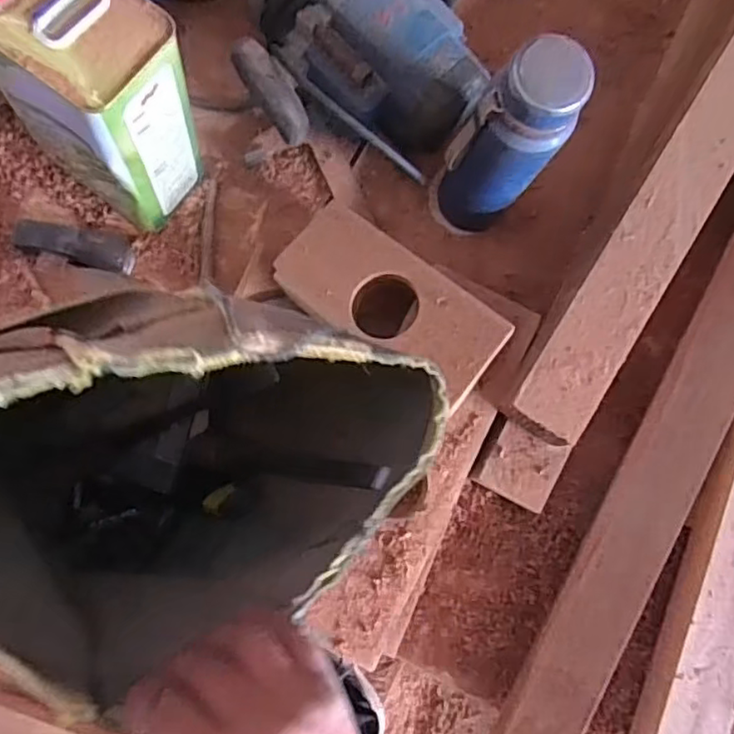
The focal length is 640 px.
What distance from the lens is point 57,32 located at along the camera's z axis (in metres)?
0.48

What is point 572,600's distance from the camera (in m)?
0.65

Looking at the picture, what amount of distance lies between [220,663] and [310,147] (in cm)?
58.2

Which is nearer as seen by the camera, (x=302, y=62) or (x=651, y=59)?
(x=302, y=62)

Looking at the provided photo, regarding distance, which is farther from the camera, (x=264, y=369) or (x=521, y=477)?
(x=521, y=477)

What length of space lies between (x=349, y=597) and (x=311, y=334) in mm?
356

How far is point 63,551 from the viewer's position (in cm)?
66.2

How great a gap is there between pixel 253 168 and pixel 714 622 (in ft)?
2.29

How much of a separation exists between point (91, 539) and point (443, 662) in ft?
1.31

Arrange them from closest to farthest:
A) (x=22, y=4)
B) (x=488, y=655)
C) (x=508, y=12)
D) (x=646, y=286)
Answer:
1. (x=22, y=4)
2. (x=646, y=286)
3. (x=488, y=655)
4. (x=508, y=12)

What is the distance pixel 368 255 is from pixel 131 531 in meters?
0.37

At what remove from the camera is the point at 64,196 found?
71.9cm

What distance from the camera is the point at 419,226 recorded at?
0.74m

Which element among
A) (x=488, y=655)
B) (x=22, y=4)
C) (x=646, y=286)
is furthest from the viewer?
(x=488, y=655)

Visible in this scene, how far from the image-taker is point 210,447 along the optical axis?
60.4 centimetres

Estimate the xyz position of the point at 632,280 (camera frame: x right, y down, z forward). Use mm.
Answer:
(263, -85, 631)

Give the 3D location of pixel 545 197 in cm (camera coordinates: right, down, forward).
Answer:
(21.1, -20.1, 75.3)

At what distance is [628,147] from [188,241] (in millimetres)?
539

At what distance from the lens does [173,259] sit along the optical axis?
72.0cm

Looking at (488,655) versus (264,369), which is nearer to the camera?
(264,369)

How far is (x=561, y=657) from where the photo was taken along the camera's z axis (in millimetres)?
640

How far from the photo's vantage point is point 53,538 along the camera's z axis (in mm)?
664

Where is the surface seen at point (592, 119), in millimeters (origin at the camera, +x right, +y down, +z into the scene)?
(271, -299, 767)
